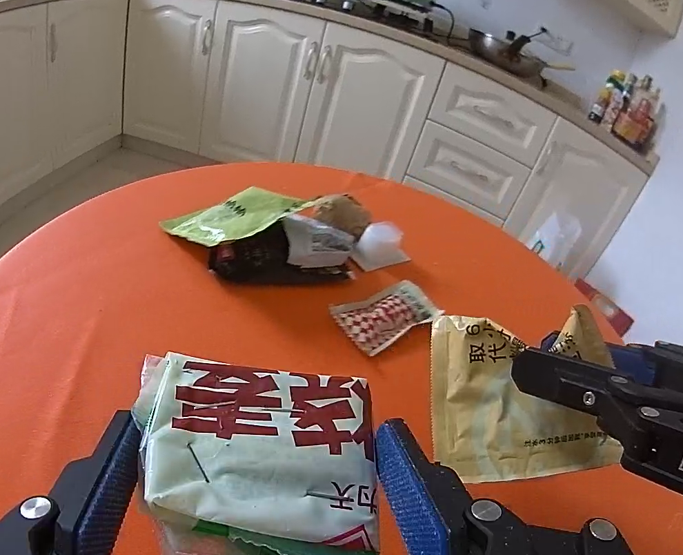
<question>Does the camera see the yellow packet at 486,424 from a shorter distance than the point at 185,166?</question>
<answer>Yep.</answer>
